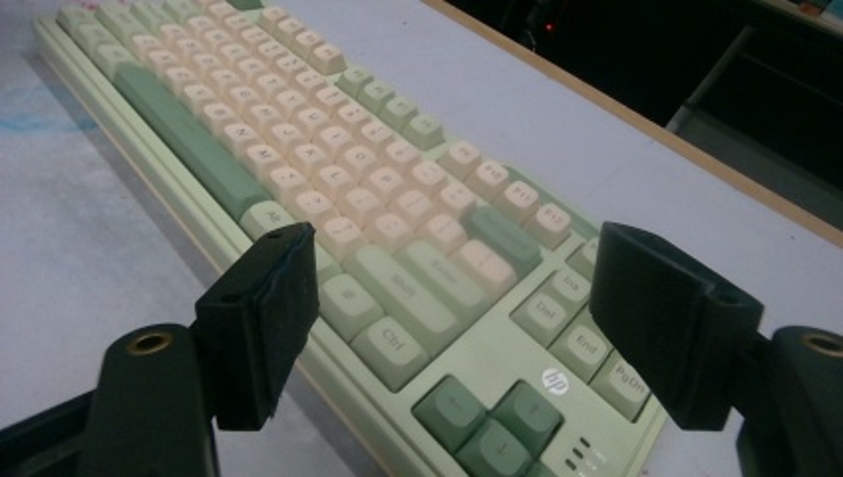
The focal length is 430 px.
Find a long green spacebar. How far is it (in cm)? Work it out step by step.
Location: (233, 185)
Edges: (173, 152), (203, 125)
Span in pixels = sqrt((203 - 173)^2 + (152 - 125)^2) = 40 px
Actual span: about 1.8 cm
Depth = focal length * actual span / span in pixels = 430 * 1.8 / 40 = 19.4 cm
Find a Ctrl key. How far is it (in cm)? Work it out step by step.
Location: (394, 354)
Edges: (369, 328), (411, 375)
Span in pixels = sqrt((411 - 369)^2 + (375 - 328)^2) = 63 px
Actual span: about 2.1 cm
Depth = focal length * actual span / span in pixels = 430 * 2.1 / 63 = 14.3 cm
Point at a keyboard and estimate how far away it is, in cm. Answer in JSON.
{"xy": [464, 364], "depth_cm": 15.5}
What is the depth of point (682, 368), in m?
0.073
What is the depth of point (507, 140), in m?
0.326
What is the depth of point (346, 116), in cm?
22.9
